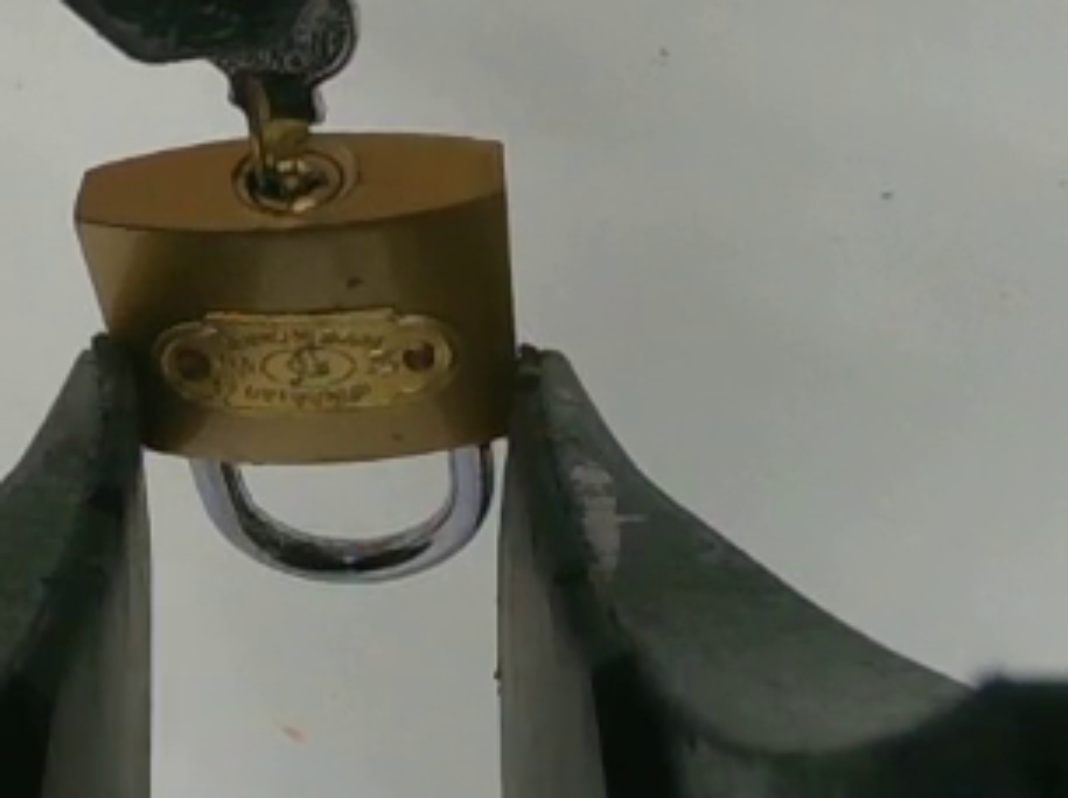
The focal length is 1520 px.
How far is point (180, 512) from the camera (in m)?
0.099
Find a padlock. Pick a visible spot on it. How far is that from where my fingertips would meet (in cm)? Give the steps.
Where the fingertips would meet: pixel (340, 366), depth ≈ 14.9 cm
Padlock: pixel (299, 295), depth ≈ 12.1 cm
Ahead = object depth − fingertip depth = 12.1 − 14.9 = -2.8 cm
Right of the fingertips ≈ -0.3 cm
Down from the fingertips ≈ -0.9 cm
Straight-line distance = √(ahead² + right² + down²) = √((-2.8)² + (-0.3)² + (-0.9)²) = 3.0 cm
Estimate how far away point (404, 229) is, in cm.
12.1
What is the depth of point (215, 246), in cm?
12.1
